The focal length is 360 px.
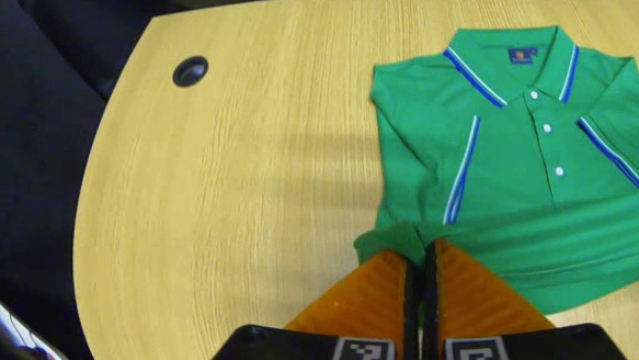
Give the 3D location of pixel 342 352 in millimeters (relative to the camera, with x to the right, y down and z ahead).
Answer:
(2, 48, 76)

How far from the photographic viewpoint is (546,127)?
0.967ft

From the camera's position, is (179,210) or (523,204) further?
(179,210)

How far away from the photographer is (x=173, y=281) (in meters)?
0.321

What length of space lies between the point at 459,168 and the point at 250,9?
407 mm

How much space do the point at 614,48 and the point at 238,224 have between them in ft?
1.697

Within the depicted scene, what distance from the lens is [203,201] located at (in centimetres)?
35.3

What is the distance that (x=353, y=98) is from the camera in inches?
14.63

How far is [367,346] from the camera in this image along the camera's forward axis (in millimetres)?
78

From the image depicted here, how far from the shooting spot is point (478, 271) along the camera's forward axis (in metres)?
0.118

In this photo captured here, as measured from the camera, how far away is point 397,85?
0.363m

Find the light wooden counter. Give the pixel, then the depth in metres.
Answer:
(235,141), 0.380 metres

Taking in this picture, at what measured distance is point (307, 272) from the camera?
0.996 feet

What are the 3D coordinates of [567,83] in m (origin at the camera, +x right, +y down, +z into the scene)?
(0.274, -0.114, 0.306)

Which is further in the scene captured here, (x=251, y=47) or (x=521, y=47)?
(x=251, y=47)

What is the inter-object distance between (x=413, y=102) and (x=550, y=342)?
322 mm

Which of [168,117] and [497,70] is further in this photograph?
[168,117]

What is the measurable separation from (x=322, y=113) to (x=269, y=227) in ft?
0.484
